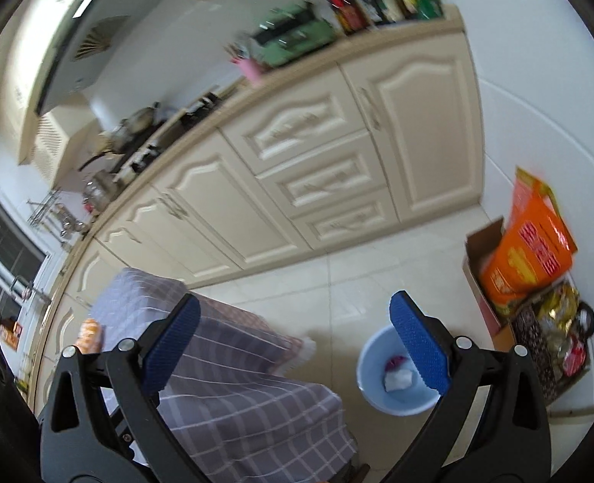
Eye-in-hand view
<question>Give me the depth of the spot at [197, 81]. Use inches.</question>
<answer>37.9 inches</answer>
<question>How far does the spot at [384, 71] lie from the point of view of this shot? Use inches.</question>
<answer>19.1 inches</answer>
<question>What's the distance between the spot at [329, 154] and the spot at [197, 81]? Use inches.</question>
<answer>35.0 inches</answer>
